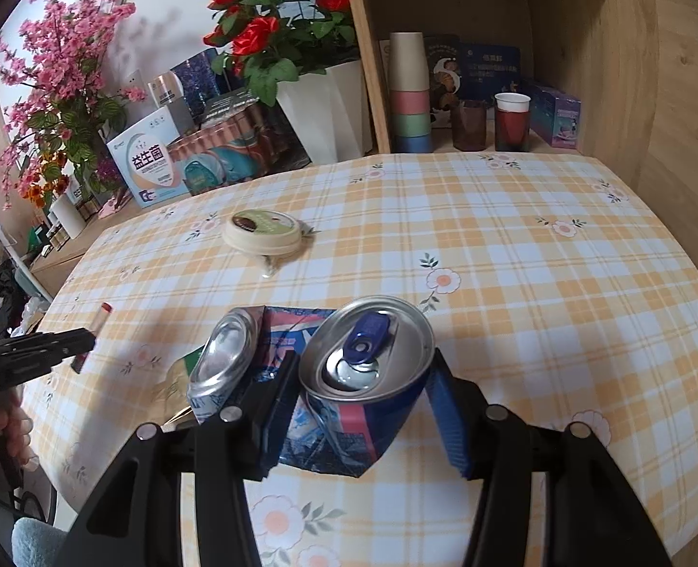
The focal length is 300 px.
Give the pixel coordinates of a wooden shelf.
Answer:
[572, 51]

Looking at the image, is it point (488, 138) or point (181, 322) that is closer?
point (181, 322)

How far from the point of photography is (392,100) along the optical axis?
421mm

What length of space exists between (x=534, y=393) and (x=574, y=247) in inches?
6.90

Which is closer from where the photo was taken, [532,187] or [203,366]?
[203,366]

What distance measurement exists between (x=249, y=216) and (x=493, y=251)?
0.854ft

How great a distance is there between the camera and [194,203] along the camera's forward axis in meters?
0.505

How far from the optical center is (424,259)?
10.78 inches

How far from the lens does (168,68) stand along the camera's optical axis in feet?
2.057

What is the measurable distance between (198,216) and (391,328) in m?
0.461

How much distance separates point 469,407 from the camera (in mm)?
80

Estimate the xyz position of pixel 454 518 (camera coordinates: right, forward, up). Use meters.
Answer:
(0.060, 0.124, -0.137)

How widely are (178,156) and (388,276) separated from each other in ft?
1.717

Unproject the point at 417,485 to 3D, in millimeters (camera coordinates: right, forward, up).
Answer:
(40, 144, -122)

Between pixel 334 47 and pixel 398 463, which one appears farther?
pixel 334 47

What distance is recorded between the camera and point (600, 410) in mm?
137

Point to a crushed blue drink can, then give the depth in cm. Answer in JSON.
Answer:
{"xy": [359, 375], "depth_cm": 10.5}

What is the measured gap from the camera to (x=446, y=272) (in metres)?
0.257

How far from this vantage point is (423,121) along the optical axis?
44.4cm
